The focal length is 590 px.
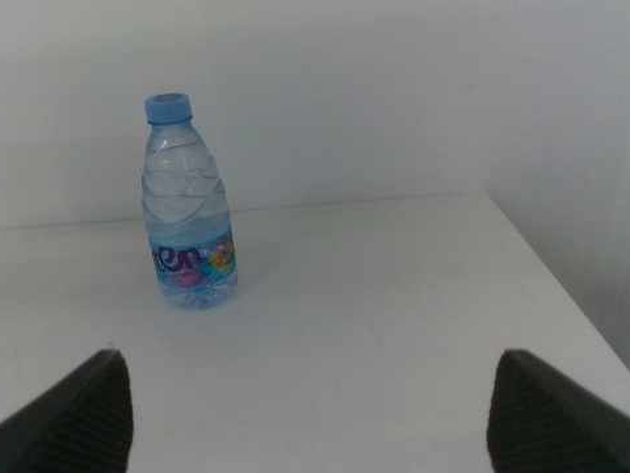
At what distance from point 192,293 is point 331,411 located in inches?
6.21

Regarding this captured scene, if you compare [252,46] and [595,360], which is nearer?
[595,360]

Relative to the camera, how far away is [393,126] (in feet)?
2.041

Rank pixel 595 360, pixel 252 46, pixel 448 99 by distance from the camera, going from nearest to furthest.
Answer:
1. pixel 595 360
2. pixel 252 46
3. pixel 448 99

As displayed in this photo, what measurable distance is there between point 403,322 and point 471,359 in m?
0.062

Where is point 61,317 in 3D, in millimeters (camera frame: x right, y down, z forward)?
(-203, 65, 466)

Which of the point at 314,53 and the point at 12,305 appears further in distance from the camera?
the point at 314,53

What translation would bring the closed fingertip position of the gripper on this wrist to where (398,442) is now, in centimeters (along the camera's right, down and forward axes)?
(4.8, 8.7, 22.9)

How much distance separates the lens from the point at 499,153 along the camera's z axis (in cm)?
64.3

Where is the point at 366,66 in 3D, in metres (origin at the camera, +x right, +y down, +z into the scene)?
(0.051, -0.167, 0.590)

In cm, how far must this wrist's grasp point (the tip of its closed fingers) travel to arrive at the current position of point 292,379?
28.8

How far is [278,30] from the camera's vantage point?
568 millimetres

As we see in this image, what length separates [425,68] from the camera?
0.596 m

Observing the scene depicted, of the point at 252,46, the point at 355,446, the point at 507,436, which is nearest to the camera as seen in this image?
the point at 507,436

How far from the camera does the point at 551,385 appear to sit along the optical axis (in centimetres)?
10.0

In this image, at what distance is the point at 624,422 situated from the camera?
0.295ft

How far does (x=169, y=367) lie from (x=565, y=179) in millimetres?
474

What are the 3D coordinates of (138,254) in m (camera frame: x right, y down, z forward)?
(-0.170, 0.017, 0.563)

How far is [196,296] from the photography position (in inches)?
18.48

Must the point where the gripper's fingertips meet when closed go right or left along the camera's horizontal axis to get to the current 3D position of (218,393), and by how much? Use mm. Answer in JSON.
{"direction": "left", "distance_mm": 63}

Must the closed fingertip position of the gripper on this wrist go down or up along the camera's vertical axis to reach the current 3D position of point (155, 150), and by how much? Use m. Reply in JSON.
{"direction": "up", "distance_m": 0.095}

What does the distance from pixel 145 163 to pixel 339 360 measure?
0.204 metres

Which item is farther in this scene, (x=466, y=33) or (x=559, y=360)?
(x=466, y=33)

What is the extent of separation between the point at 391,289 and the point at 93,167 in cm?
34.2

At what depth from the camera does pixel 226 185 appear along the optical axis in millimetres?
640

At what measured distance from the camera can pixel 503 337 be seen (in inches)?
17.03

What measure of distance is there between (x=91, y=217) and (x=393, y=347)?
1.266 ft
